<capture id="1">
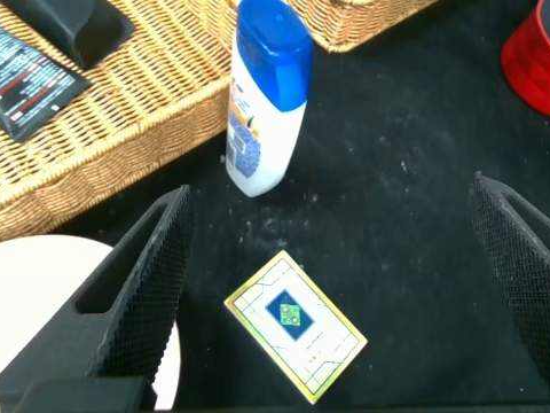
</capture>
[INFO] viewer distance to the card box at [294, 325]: 0.277 m
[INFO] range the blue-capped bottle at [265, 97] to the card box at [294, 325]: 0.166 m
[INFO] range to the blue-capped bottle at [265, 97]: 0.209 m
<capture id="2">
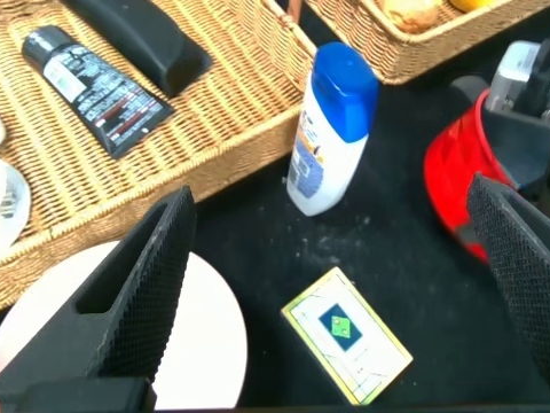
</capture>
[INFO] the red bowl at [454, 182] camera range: 0.281 m
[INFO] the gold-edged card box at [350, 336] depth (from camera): 0.296 m
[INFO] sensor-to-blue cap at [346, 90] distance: 0.211 m
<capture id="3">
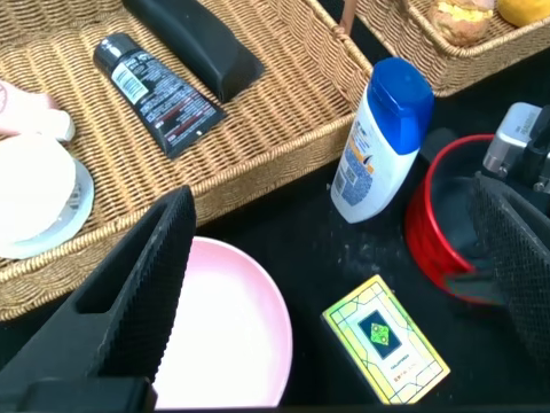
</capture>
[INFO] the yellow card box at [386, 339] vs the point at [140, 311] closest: the point at [140, 311]
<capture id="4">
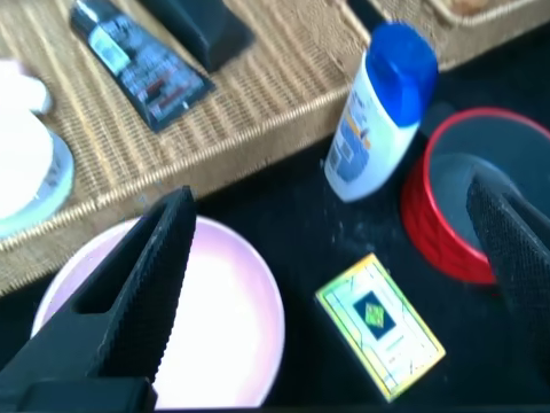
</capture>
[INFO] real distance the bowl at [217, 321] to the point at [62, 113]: 0.244 m
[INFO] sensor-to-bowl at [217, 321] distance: 0.296 m
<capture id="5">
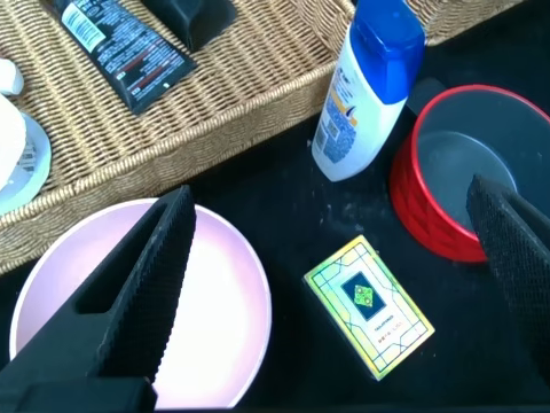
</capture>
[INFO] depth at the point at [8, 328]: 0.288 m
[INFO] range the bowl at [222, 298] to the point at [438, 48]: 0.354 m
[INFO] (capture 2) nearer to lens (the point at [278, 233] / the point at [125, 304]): the point at [125, 304]
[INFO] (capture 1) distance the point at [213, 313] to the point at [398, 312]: 0.153 m
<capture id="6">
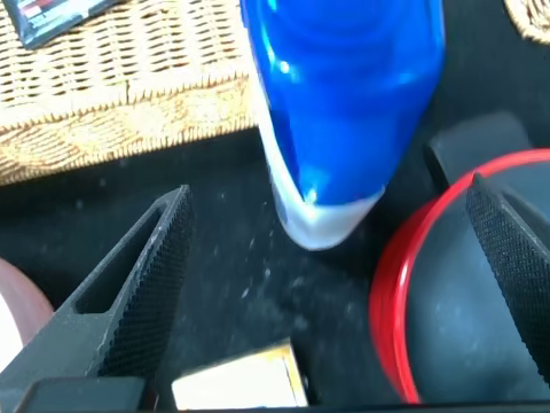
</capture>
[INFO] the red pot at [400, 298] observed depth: 0.140 m
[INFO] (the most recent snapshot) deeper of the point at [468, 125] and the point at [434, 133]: the point at [434, 133]
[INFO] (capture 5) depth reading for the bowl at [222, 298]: 0.291 m
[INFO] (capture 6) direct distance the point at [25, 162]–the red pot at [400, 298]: 0.201 m
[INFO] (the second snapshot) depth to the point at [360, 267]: 0.338 m
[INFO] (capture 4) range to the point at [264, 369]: 0.245 m
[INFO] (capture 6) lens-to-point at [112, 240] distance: 0.216 m
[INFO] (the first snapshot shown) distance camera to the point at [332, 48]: 0.406 m
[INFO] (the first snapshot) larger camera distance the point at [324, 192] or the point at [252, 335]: the point at [324, 192]
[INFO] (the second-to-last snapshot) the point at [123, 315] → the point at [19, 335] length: 0.197 m
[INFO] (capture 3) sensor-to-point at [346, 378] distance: 0.301 m
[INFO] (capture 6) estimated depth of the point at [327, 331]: 0.203 m
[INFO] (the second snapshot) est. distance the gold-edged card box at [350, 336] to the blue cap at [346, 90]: 0.193 m
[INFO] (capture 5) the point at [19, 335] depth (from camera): 0.225 m
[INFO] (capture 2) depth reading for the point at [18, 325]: 0.236 m
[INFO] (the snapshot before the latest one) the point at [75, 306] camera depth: 0.078 m
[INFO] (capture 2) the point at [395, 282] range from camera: 0.333 m
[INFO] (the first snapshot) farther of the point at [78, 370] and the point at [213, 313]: the point at [213, 313]
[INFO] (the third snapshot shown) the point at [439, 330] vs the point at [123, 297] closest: the point at [123, 297]
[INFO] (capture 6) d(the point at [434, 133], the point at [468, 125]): 0.059 m
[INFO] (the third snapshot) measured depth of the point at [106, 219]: 0.350 m
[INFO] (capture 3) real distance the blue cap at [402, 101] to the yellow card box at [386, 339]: 0.192 m
